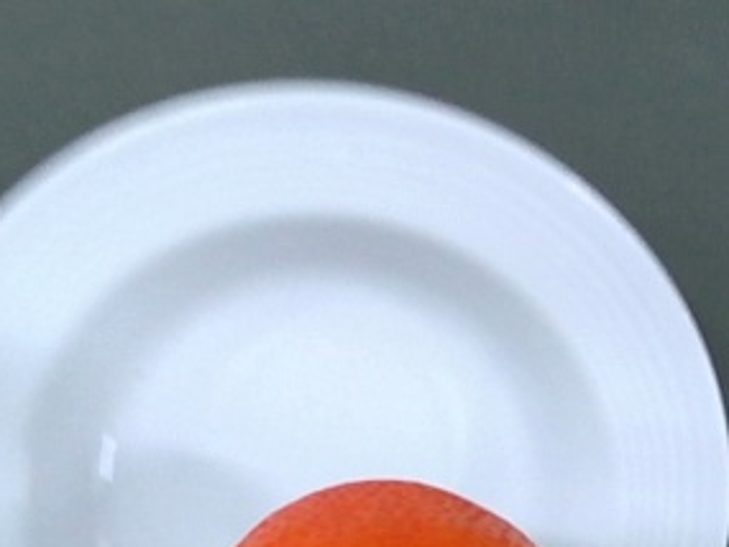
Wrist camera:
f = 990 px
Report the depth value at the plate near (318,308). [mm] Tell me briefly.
Maybe 275 millimetres.
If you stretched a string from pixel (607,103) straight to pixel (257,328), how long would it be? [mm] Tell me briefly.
I get 114 millimetres.
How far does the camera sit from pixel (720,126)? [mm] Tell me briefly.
I'd say 276 millimetres.
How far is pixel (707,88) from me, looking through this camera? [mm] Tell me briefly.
The depth is 275 millimetres.
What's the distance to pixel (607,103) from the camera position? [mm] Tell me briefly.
276 millimetres or so.
